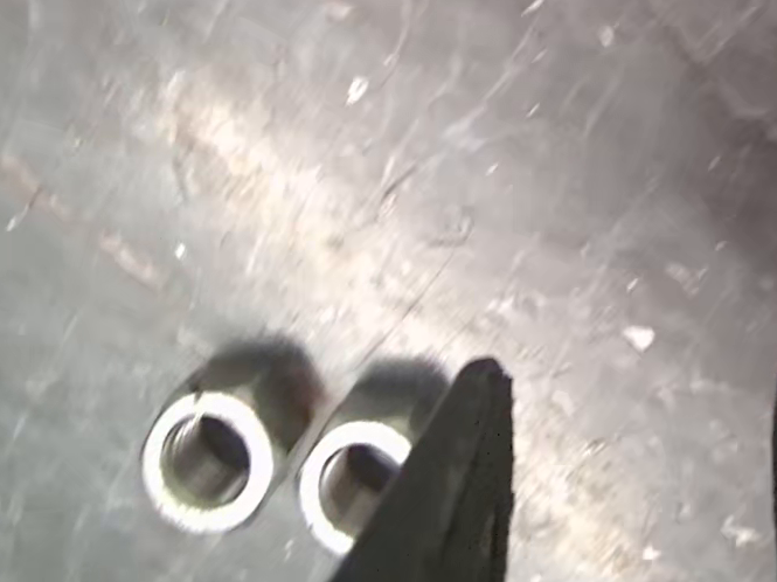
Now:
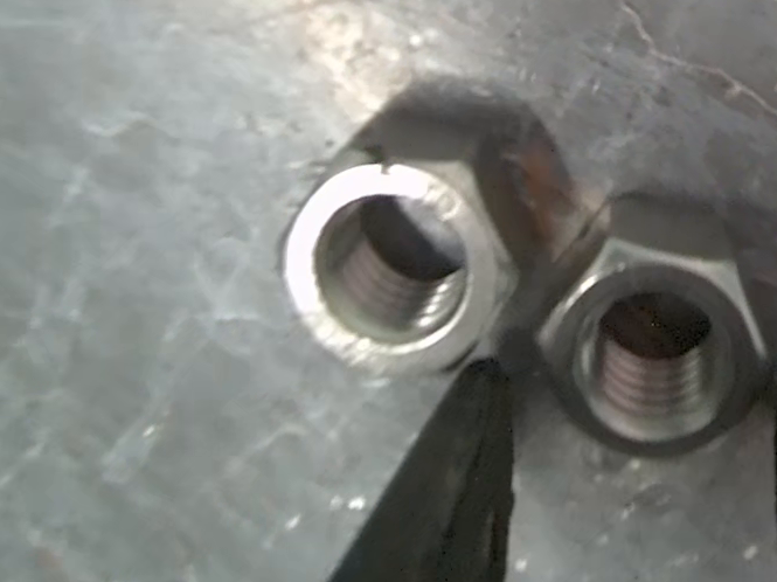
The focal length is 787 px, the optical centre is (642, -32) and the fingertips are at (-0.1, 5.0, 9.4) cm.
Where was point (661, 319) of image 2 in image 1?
[376, 462]
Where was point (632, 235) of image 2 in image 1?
[351, 411]
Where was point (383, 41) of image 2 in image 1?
[206, 308]
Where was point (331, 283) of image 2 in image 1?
[173, 477]
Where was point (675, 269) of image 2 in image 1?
[386, 428]
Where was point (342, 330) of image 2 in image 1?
[185, 507]
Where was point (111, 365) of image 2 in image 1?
[41, 552]
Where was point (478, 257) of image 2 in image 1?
[257, 450]
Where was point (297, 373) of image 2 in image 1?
[163, 539]
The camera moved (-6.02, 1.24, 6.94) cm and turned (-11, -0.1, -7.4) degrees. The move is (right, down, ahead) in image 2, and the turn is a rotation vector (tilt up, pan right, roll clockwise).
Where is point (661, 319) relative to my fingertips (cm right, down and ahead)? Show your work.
Same point in image 1: (376, 462)
Lens distortion: small
Corrected for the turn = (376, 462) rotated by (11, 0.1, 7.4) degrees = (354, 239)
Shift in x = 354 - 661 = -307 px
Pixels from centre = 354 - 642 = -288 px
Depth = (focal length * move right - pixels from centre * move ahead) / shift = (787 * (-6.02) - (-288) * 6.94) / (-307) = (-4737.74 - (-1998.72)) / (-307) = -2739.02 / (-307) = 8.9 cm
Right of the camera ~ 0.2 cm
Down from the camera ~ 3.7 cm
Offset = (right, down, depth) - fingertips = (0.2, 3.7, 8.9) - (-0.1, 5.0, 9.4) = (0.3, -1.3, -0.5) cm
Would closing now pinch that exact spot? maybe
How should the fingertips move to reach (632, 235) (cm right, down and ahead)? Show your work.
Same point in image 1: (351, 411)
Lens distortion: small
Corrected for the turn = (351, 411) rotated by (11, 0.1, 7.4) degrees = (334, 193)
Shift in x = 334 - 632 = -298 px
Pixels from centre = 334 - 642 = -308 px
Depth = (focal length * move right - pixels from centre * move ahead) / shift = (787 * (-6.02) - (-308) * 6.94) / (-298) = (-4737.74 - (-2137.52)) / (-298) = -2600.22 / (-298) = 8.7 cm
Right of the camera ~ -0.1 cm
Down from the camera ~ 2.8 cm
Offset = (right, down, depth) - fingertips = (-0.1, 2.8, 8.7) - (-0.1, 5.0, 9.4) = (0.0, -2.2, -0.7) cm
Would closing now pinch that exact spot? no
